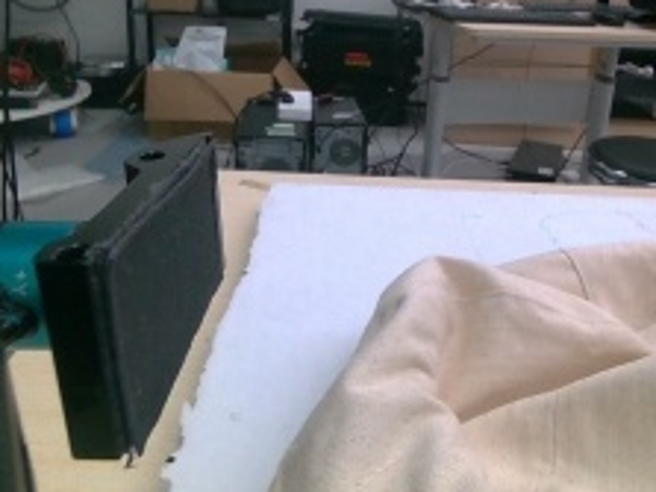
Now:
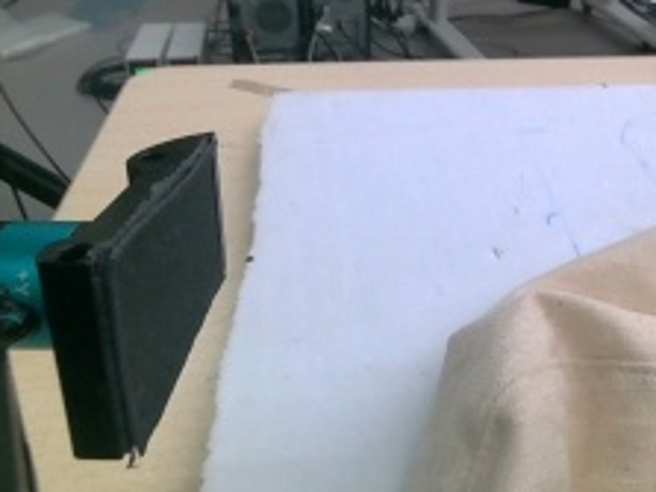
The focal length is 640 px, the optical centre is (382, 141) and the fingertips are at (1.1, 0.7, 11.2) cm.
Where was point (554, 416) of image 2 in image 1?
[432, 323]
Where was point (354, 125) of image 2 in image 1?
[333, 205]
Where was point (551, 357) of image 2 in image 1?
[439, 285]
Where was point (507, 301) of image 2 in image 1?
[416, 263]
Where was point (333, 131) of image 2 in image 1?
[317, 208]
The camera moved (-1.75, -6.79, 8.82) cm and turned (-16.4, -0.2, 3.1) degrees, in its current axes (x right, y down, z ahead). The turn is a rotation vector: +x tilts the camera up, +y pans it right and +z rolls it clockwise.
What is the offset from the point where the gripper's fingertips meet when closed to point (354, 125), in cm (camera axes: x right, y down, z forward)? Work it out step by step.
Same point in image 1: (333, 205)
Lens distortion: small
With the camera's turn undone = (333, 205) rotated by (16.4, 0.2, -3.1) degrees = (333, 23)
Parallax in y = 23 - 125 = -102 px
Pixels from centre = 23 - 141 = -118 px
Depth = (focal length × move down - pixels from centre × move ahead) / parallax = (640 × (-6.79) - (-118) × 8.82) / (-102) = (-4345.6 - (-1040.76)) / (-102) = -3304.84 / (-102) = 32.4 cm
Right of the camera = (x - centre x) × depth / focal length = (354 - 382) × 32.4 / 640 = -1.4 cm
Down from the camera = (y - centre y) × depth / focal length = (125 - 141) × 32.4 / 640 = -0.8 cm
Offset = (right, down, depth) - fingertips = (-1.4, -0.8, 32.4) - (1.1, 0.7, 11.2) = (-2.5, -1.5, 21.2) cm
Between the fingers? no
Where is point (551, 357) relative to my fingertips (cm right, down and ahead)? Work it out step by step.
Same point in image 1: (439, 285)
Lens distortion: small
With the camera's turn undone = (439, 285) rotated by (16.4, 0.2, -3.1) degrees = (443, 96)
Parallax in y = 96 - 357 = -261 px
Pixels from centre = 96 - 141 = -45 px
Depth = (focal length × move down - pixels from centre × move ahead) / parallax = (640 × (-6.79) - (-45) × 8.82) / (-261) = (-4345.6 - (-396.9)) / (-261) = -3948.7 / (-261) = 15.1 cm
Right of the camera = (x - centre x) × depth / focal length = (551 - 382) × 15.1 / 640 = 4.0 cm
Down from the camera = (y - centre y) × depth / focal length = (357 - 141) × 15.1 / 640 = 5.1 cm
Offset = (right, down, depth) - fingertips = (4.0, 5.1, 15.1) - (1.1, 0.7, 11.2) = (2.9, 4.4, 3.9) cm
Between the fingers? no
